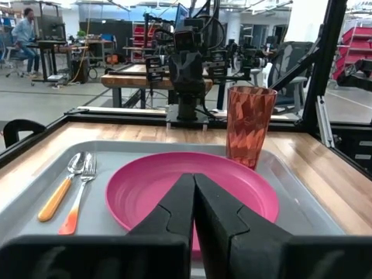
depth of pixel [11, 57]: 4992 millimetres
viewer distance to pixel [187, 206]: 73 millimetres
the plate located at [155, 182] distance from lens: 439 millimetres
point-to-point distance the plate located at [155, 182]–pixel [187, 206]: 375 millimetres
